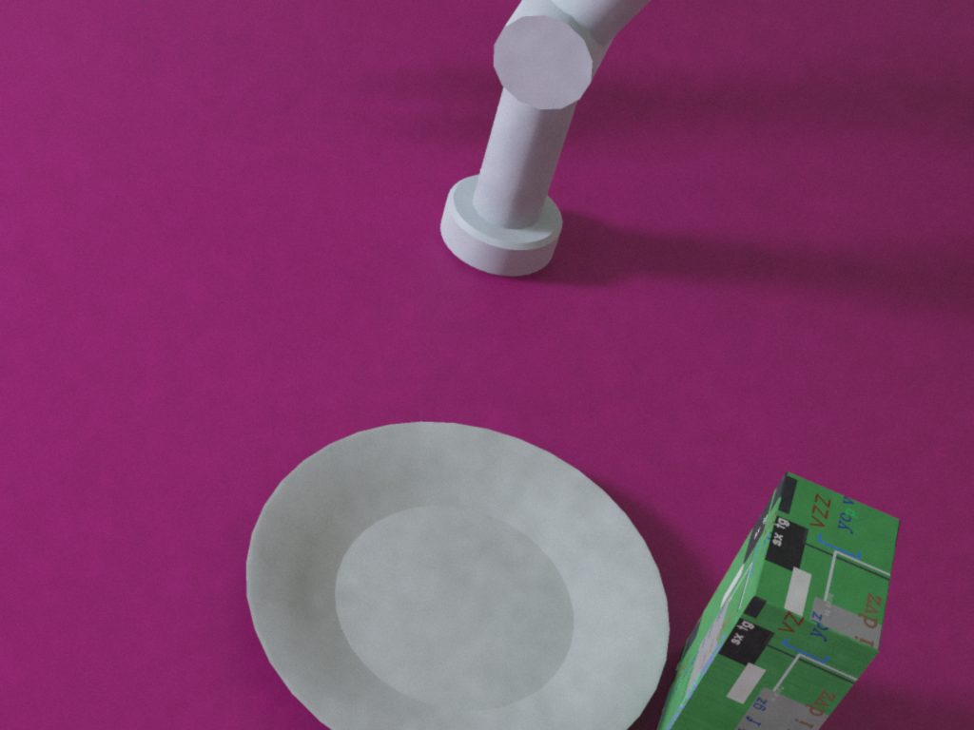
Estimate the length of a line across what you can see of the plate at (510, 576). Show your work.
True span: about 25.8 cm
Edges: (246, 576), (659, 576)
Span in the image = 659 - 246 = 413 px
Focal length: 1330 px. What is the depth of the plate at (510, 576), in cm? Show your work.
Depth = focal length * true span / span in the image = 1330 * 25.8 / 413 = 83.1 cm
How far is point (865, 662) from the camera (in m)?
0.645
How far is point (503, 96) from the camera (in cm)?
97.6
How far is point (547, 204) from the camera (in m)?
1.070
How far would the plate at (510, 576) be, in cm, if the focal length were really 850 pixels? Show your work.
Depth = focal length * true span / span in the image = 850 * 25.8 / 413 = 53.1 cm
